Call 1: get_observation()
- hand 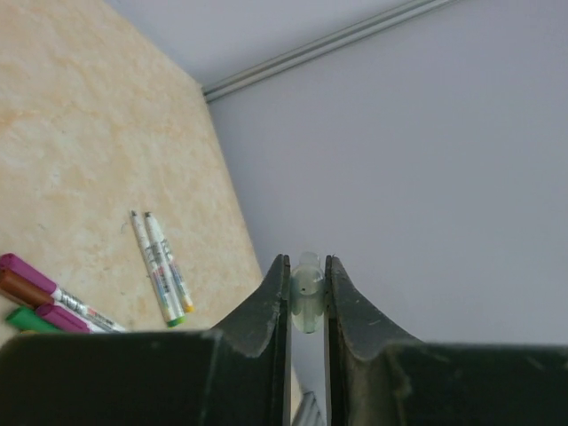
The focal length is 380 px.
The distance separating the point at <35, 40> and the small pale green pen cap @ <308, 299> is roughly 40.9cm.
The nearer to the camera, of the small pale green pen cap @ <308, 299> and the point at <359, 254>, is the small pale green pen cap @ <308, 299>.
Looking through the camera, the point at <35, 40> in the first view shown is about 38.4cm away.
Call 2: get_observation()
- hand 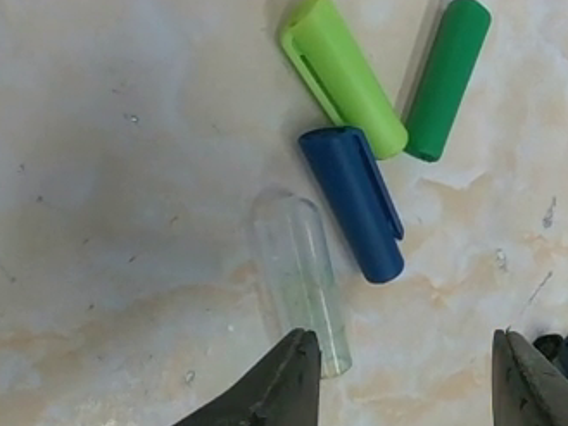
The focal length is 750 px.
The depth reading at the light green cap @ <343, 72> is 16.9cm.
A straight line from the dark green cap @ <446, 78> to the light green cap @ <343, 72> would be 3.4cm long.
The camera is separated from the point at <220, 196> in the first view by 73.7cm.
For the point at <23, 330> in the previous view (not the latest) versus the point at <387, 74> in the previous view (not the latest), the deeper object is the point at <387, 74> in the previous view (not the latest).
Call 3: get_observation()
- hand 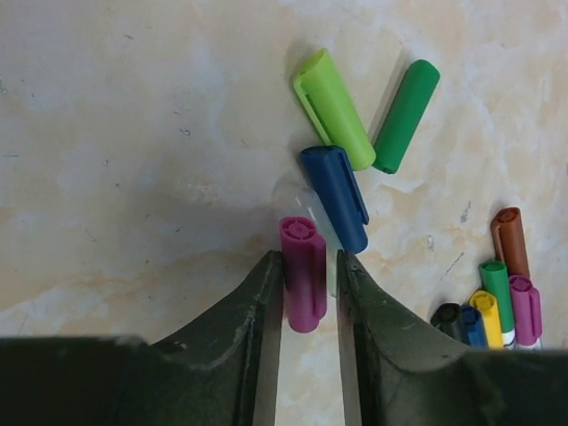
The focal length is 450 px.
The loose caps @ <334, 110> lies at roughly 14.2cm from the camera.
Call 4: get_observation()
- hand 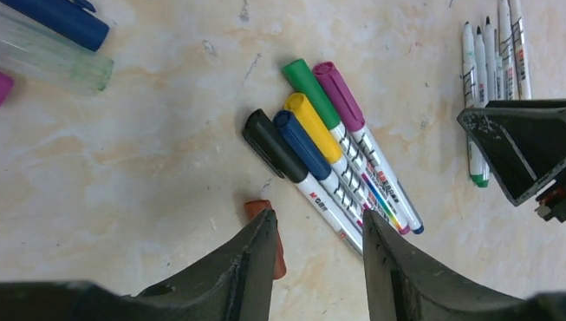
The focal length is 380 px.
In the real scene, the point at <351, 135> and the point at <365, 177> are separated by 2.6cm, point to point.
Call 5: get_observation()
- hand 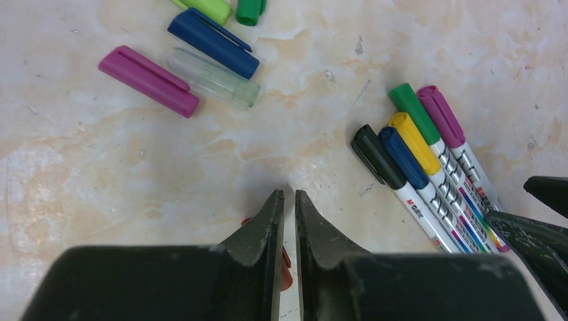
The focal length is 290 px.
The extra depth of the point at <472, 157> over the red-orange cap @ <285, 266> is 3.0cm.
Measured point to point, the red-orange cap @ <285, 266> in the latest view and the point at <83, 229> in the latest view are 9.6cm apart.
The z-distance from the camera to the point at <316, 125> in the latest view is 15.7cm.
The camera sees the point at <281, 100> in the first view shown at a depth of 89.0cm.
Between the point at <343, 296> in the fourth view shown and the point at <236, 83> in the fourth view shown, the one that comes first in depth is the point at <236, 83> in the fourth view shown.
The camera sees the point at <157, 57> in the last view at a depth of 13.2cm.
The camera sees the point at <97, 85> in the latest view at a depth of 12.5cm.
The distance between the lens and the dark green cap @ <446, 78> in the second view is 18.8cm.
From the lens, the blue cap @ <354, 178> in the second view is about 17.3cm away.
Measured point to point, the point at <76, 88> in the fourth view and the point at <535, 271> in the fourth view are 50.3cm apart.
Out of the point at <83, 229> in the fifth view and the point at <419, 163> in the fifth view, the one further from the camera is the point at <419, 163> in the fifth view.
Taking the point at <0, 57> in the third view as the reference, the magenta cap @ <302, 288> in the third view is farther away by 4.0cm.
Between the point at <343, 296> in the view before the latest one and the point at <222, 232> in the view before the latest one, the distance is 9.7cm.
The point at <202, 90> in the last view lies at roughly 13.5cm from the camera.
